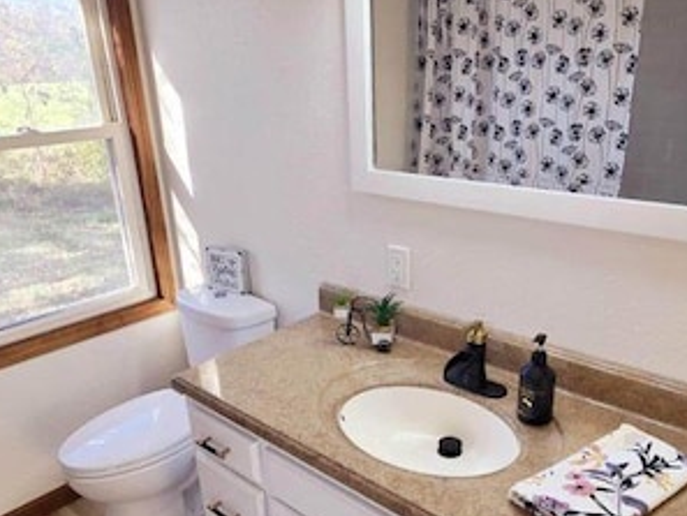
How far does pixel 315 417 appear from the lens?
49.3 inches

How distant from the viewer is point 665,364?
3.93 ft

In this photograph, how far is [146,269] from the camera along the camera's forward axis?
236 centimetres

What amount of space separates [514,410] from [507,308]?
0.81ft

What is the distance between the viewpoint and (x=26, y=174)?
2.01m

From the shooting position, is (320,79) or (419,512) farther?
(320,79)

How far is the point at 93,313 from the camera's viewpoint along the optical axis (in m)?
2.22

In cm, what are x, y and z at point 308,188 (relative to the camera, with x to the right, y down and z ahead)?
(-10, -19, 176)

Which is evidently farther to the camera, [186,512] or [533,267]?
[186,512]

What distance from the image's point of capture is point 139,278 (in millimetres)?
2357

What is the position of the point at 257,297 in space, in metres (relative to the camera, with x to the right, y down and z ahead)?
(-0.29, 0.14, 2.04)

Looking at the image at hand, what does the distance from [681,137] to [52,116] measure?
182cm

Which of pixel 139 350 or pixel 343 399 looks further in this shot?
pixel 139 350

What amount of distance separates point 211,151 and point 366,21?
2.52ft

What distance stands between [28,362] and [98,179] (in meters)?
0.67

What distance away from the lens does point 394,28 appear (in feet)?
4.73

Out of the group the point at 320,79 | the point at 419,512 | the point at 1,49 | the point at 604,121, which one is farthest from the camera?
the point at 1,49

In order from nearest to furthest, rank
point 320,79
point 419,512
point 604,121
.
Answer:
point 419,512 < point 604,121 < point 320,79

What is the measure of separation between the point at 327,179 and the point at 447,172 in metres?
0.40

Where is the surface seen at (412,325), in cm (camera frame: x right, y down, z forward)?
(18, 18, 158)

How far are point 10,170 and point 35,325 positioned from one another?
52 centimetres

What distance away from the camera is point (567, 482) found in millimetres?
978

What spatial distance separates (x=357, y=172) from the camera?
157 centimetres
